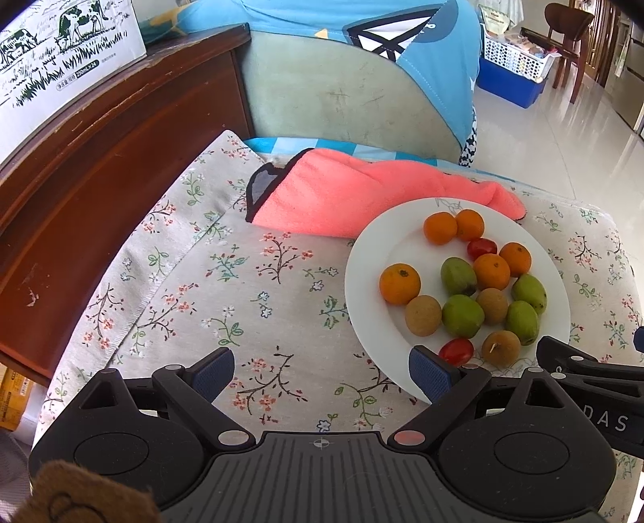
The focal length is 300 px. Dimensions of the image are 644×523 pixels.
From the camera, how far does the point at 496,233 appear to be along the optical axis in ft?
0.850

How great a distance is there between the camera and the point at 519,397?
6.6 cm

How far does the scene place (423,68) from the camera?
27.0cm

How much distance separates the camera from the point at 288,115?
400mm

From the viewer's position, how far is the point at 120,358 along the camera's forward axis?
0.225m

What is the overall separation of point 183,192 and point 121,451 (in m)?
0.306

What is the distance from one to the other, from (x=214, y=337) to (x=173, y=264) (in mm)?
103

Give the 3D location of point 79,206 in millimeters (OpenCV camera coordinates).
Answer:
(-222, -66, 203)

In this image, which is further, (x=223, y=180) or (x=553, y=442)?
(x=223, y=180)

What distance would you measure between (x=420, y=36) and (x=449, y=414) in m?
0.357

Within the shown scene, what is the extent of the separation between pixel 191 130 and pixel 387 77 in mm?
246

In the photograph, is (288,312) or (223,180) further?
(223,180)

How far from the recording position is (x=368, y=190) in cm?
28.1

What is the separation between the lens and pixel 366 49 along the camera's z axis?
0.278 metres

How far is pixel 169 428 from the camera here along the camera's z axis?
0.057 m

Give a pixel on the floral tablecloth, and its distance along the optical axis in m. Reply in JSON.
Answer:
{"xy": [226, 290], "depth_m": 0.256}

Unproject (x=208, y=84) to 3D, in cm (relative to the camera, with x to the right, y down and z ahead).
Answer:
(-14.3, -24.3, 30.1)

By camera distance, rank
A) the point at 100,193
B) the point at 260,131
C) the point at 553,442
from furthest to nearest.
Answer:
the point at 260,131
the point at 100,193
the point at 553,442
